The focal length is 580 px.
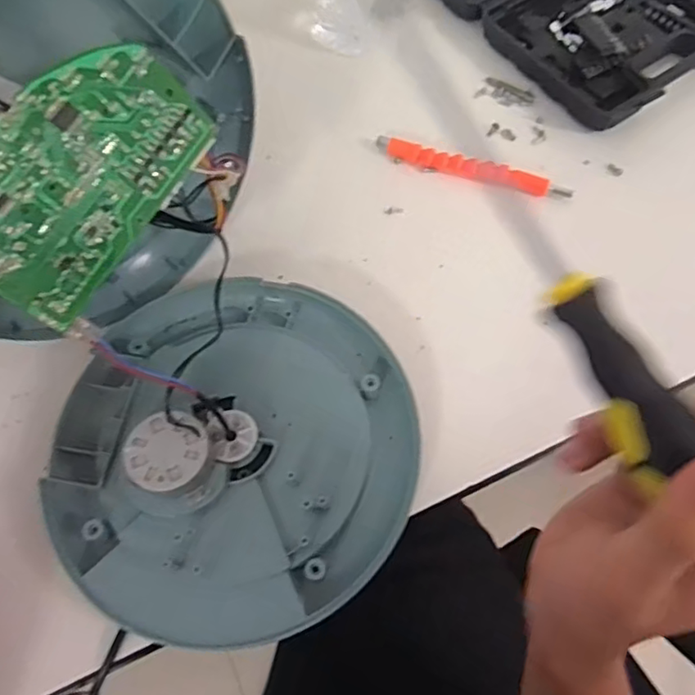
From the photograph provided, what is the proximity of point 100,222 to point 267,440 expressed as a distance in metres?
0.17

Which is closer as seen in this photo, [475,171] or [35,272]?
[35,272]

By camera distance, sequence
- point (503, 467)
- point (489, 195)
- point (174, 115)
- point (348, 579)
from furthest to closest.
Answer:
point (489, 195) > point (503, 467) > point (348, 579) > point (174, 115)

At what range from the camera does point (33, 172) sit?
286 mm

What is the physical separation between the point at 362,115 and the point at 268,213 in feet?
0.44

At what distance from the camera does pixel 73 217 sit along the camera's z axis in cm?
30.2

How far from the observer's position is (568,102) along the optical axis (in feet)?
1.71

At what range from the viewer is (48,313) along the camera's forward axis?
302 millimetres

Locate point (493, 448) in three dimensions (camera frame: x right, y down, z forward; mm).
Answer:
(102, 70, 403)

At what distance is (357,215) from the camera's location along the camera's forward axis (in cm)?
48.7

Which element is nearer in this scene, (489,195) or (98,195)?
(98,195)

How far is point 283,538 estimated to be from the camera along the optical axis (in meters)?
0.36

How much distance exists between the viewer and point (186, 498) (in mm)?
361

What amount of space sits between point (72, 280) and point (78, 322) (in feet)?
0.08

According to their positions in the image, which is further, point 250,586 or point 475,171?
point 475,171

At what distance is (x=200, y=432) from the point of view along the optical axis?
355 millimetres

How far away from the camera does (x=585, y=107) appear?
0.51 m

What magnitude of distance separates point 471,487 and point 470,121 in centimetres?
32.6

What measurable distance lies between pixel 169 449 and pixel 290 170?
267 millimetres

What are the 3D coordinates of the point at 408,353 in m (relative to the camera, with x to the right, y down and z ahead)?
(0.047, 0.004, 0.438)

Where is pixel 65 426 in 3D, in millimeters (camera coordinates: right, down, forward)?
(-188, 53, 399)

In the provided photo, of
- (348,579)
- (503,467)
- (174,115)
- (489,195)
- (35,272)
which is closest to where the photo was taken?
(35,272)

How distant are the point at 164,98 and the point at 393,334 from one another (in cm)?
22.1
